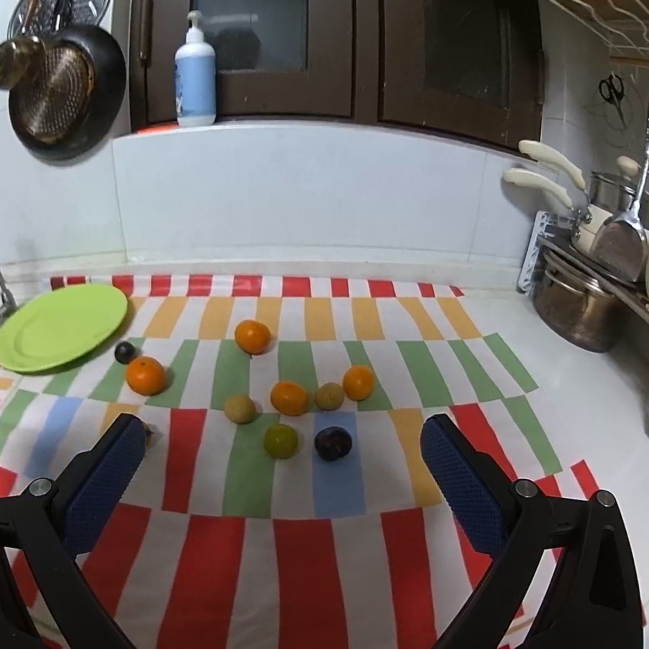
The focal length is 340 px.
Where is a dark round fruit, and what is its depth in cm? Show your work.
Location: (333, 441)
Edges: (316, 451), (350, 434)
Span in pixels = sqrt((350 - 316)**2 + (451 - 434)**2) = 38 px
Physical span ~ 3.0 cm
Depth = focal length * physical span / span in pixels = 340 * 3.0 / 38 = 26.8 cm
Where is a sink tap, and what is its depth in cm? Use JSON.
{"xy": [4, 306], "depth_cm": 42.7}
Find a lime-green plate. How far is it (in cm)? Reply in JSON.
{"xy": [67, 321], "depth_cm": 42.8}
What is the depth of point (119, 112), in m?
0.405
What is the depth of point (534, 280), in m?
0.504
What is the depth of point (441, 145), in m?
0.426
